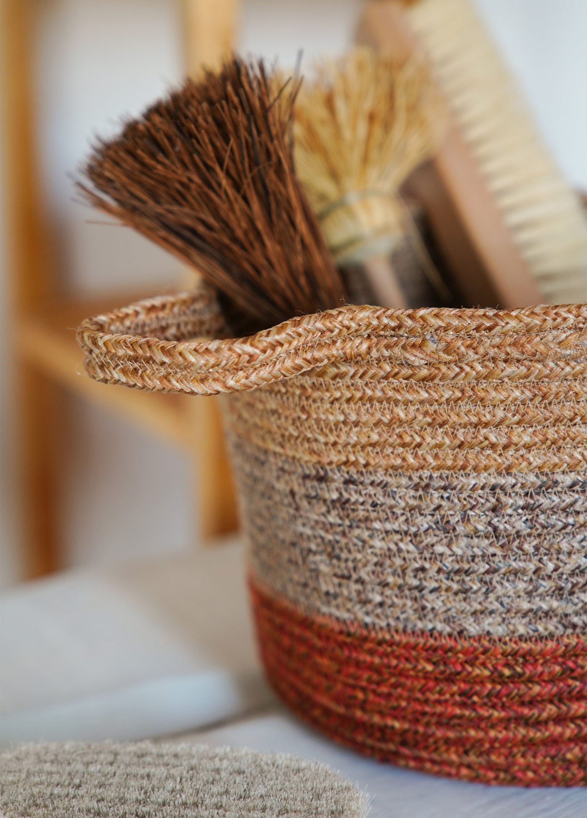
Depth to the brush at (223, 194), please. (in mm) 451 mm
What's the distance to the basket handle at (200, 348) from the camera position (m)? 0.396 m
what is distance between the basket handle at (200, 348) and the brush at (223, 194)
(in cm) 8.1 cm
